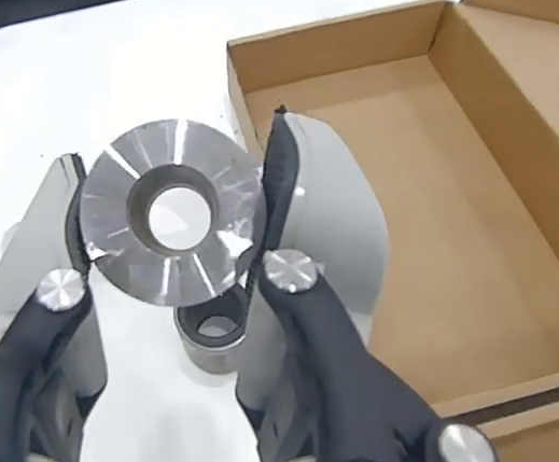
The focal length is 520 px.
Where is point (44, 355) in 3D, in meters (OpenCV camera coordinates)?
(-0.036, 0.019, 0.077)

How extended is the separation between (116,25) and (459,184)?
0.388 meters

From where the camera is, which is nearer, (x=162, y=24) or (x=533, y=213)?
(x=533, y=213)

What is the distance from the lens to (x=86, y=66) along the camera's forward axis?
1.659ft

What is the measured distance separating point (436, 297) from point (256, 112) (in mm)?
221

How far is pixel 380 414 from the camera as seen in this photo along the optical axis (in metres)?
0.077

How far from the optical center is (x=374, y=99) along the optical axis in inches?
19.39

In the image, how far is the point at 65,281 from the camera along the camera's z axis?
0.087 meters

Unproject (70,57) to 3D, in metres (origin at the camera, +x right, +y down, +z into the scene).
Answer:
(-0.228, -0.186, 0.510)

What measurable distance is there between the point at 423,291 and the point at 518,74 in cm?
19.1

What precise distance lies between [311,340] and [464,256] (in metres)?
0.369

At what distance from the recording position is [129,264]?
0.105 metres

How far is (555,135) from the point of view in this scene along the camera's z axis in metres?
0.402

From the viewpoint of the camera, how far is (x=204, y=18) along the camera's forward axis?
53.9cm

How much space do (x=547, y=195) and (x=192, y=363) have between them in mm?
299

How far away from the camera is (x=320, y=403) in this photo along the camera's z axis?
0.251 feet

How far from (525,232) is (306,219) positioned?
382 mm

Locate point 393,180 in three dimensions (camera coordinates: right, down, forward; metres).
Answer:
(0.093, -0.044, 0.455)

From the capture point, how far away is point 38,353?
3.01 inches
